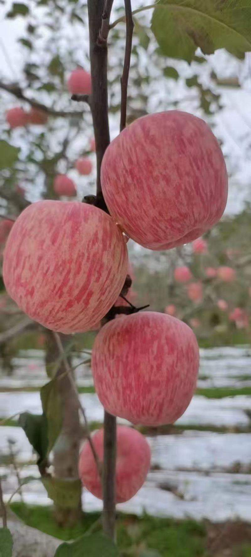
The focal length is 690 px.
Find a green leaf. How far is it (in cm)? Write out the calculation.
Location: (52, 411)
Edges: (50, 450), (51, 380)
Span in pixels = sqrt((51 - 50)^2 + (450 - 380)^2) = 70 px
Actual span: about 5.0 cm
Distance = focal length * actual span / span in pixels = 690 * 5.0 / 70 = 49.3 cm
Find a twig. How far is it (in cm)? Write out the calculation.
Location: (78, 401)
Edges: (55, 332), (101, 474)
Span in pixels = sqrt((101 - 55)^2 + (474 - 332)^2) = 149 px
Actual span: about 11.1 cm
Distance = focal length * actual span / span in pixels = 690 * 11.1 / 149 = 51.4 cm
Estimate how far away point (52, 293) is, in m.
0.360
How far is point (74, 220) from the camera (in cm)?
35.8
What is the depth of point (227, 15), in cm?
37.5
